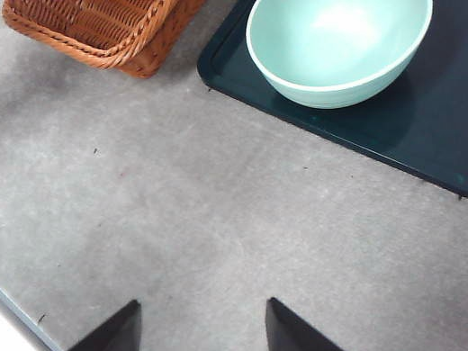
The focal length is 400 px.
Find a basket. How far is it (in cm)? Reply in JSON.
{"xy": [100, 27], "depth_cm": 42.5}
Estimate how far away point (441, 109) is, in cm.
28.7
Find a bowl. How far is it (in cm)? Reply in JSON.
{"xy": [339, 49], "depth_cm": 32.8}
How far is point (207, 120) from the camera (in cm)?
35.4
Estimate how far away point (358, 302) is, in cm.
26.6
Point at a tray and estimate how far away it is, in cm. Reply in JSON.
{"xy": [437, 135], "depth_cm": 28.2}
